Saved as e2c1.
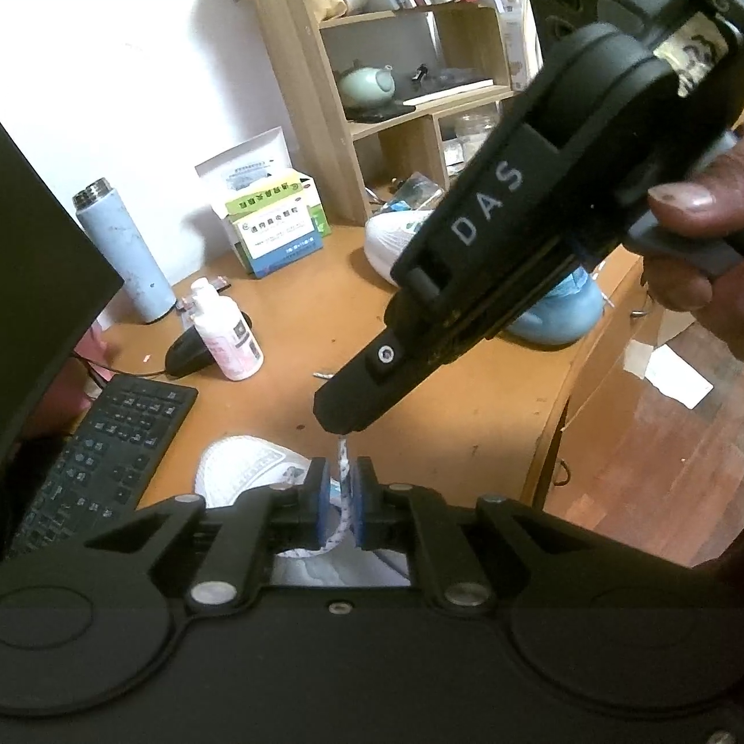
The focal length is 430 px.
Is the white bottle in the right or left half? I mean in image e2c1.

left

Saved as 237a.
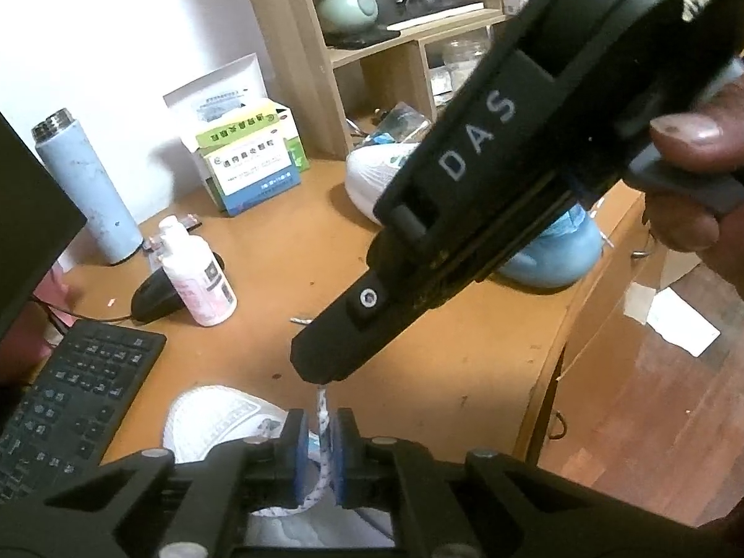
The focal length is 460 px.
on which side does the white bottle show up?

left

